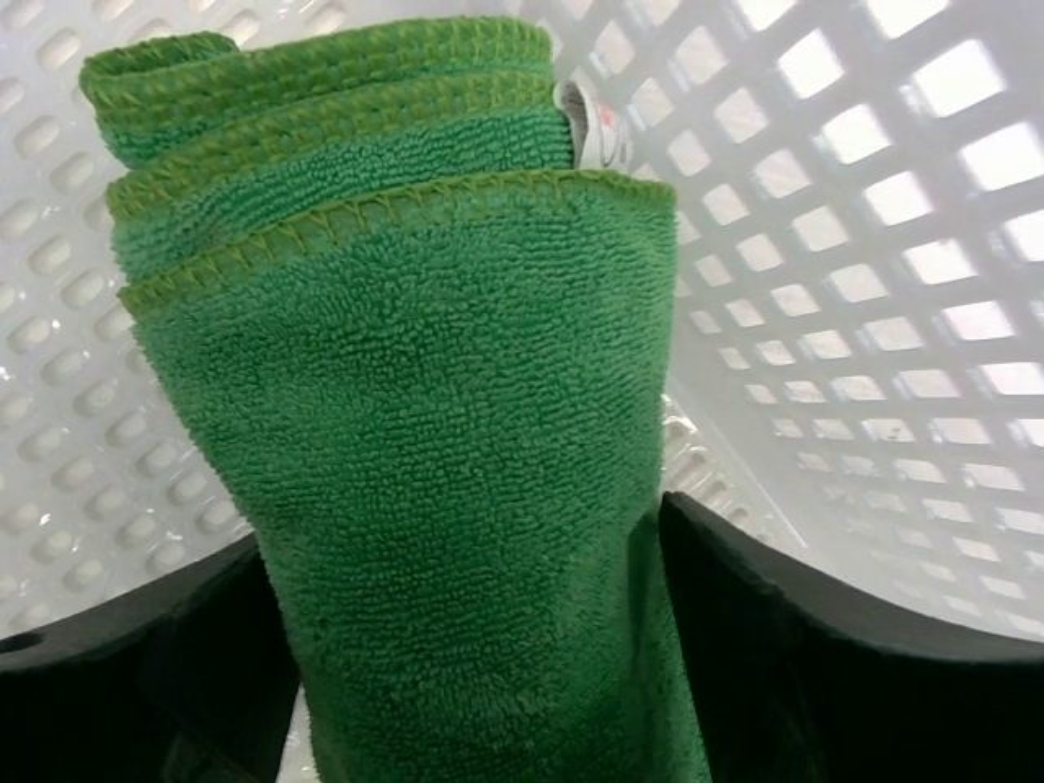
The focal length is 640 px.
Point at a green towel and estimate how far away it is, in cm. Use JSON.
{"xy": [408, 473], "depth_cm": 8.0}
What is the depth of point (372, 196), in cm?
7.3
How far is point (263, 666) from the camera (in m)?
0.107
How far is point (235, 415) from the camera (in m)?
0.079
